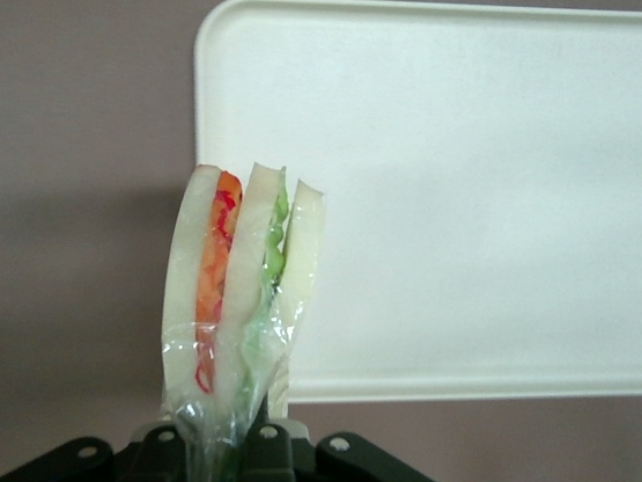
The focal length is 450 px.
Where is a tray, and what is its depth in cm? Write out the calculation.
Position in the image: (460, 163)
Endpoints: (425, 4), (425, 399)
Size in the image = 399 - 4 = 395 px
True size ≈ 27.7 cm
Depth = focal length · true size / size in the image = 450 · 27.7 / 395 = 31.6 cm
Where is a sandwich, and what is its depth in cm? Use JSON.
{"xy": [240, 291], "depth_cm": 13.6}
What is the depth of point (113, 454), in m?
0.114
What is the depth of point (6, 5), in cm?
26.8
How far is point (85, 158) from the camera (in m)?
0.289
